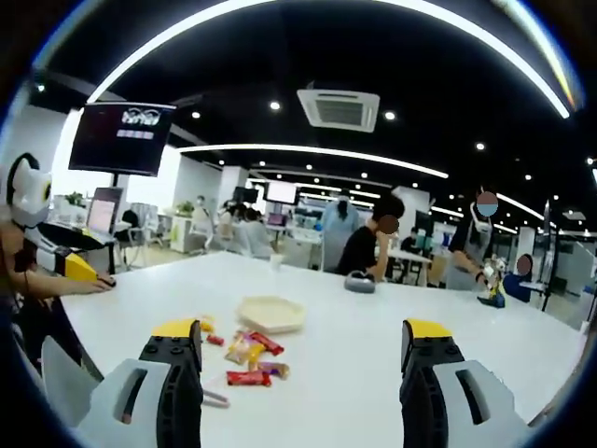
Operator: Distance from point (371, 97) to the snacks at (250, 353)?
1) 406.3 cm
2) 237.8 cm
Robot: 2
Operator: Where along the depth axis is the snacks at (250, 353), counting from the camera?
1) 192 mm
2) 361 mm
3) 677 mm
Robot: 2
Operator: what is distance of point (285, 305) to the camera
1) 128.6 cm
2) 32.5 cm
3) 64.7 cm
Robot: 3
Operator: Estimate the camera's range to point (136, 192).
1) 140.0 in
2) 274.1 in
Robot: 1
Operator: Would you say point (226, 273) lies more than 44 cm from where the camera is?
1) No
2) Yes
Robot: 2
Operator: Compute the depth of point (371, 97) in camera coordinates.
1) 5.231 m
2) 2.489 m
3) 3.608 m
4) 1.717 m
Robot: 4
